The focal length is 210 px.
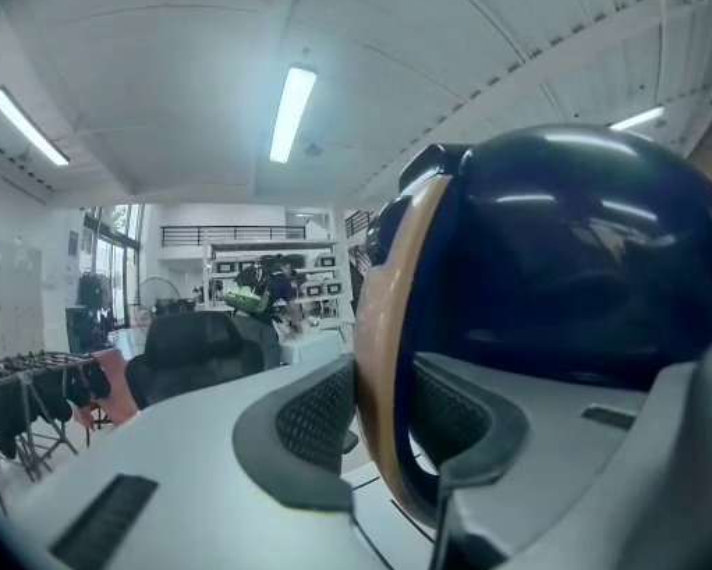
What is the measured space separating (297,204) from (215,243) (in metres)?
1.47

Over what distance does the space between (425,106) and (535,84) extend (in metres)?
1.20

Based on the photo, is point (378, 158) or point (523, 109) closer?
point (523, 109)

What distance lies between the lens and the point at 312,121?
1794 millimetres

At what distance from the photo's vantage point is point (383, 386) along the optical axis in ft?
0.25

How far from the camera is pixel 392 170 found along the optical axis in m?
2.83

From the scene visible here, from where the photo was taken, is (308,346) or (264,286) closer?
(264,286)

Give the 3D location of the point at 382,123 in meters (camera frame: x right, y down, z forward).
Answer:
(0.260, -1.766, 1.884)

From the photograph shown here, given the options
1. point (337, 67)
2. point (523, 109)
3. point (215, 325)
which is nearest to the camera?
point (215, 325)

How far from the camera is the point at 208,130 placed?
1591 mm

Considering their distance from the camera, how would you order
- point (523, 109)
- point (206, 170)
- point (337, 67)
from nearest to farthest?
point (337, 67) → point (523, 109) → point (206, 170)

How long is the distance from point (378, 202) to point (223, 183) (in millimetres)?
2843

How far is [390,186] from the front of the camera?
353.1 centimetres

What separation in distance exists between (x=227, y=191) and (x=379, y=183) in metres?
2.43

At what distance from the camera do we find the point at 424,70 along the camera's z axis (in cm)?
116.3

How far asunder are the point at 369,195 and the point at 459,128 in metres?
1.99

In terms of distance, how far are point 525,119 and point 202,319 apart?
3.46 meters

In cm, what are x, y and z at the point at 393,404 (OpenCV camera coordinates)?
(1.4, 4.7, 7.6)

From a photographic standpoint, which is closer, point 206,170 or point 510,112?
point 510,112

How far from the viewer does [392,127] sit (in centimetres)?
195.8

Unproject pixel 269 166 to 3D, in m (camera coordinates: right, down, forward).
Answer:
(-1.216, -1.575, 2.510)

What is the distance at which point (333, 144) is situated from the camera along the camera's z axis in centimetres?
222.4

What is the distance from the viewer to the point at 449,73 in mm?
1160
